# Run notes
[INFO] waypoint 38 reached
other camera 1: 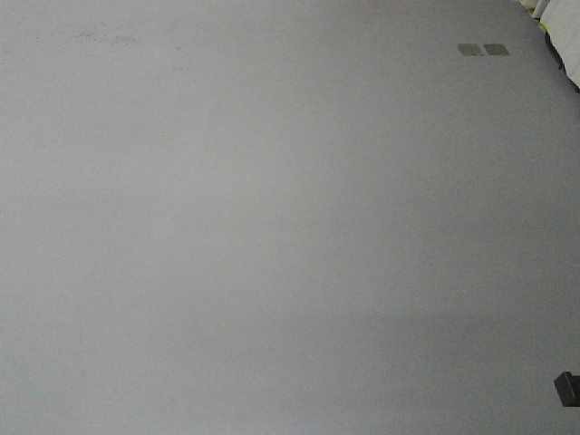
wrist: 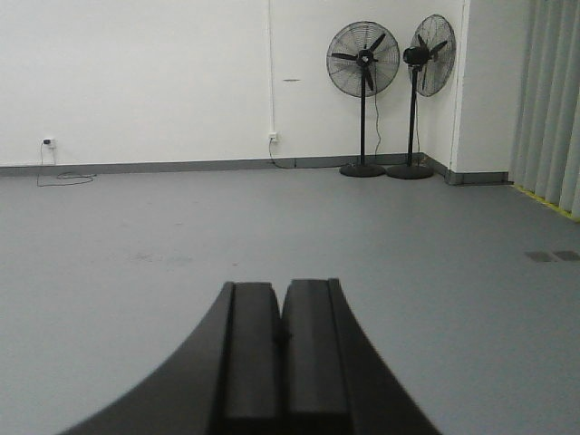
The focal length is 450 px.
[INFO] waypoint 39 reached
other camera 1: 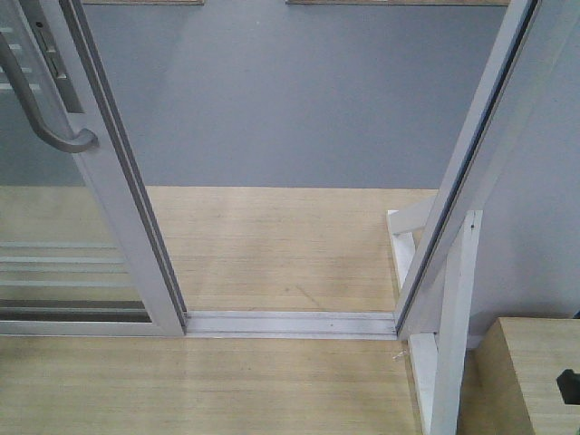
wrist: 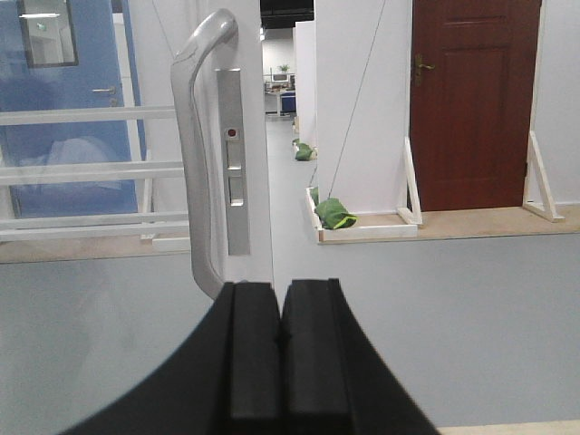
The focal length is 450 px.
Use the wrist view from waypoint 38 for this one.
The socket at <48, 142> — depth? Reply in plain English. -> Around 401 cm.
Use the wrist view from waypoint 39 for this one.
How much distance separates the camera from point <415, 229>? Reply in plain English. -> About 282 cm from the camera.
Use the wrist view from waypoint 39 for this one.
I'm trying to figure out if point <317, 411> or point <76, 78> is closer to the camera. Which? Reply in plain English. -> Point <317, 411>, I think.
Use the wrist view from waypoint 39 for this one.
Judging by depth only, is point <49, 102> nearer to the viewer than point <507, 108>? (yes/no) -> yes
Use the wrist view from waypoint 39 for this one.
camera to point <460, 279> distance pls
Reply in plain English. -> Roughly 221 cm from the viewpoint.
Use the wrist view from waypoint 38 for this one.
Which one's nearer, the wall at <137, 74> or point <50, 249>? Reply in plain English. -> Should be point <50, 249>.
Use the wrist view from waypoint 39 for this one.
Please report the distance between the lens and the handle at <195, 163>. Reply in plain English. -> Its depth is about 48 cm.
